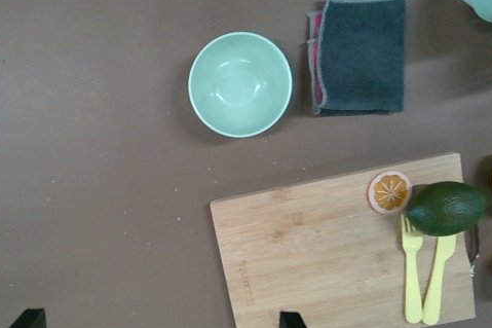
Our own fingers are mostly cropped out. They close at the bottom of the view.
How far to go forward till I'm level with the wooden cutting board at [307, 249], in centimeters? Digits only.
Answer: 36.2
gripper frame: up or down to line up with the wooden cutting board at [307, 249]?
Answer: down
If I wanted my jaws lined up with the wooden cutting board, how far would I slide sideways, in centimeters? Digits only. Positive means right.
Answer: 16.9
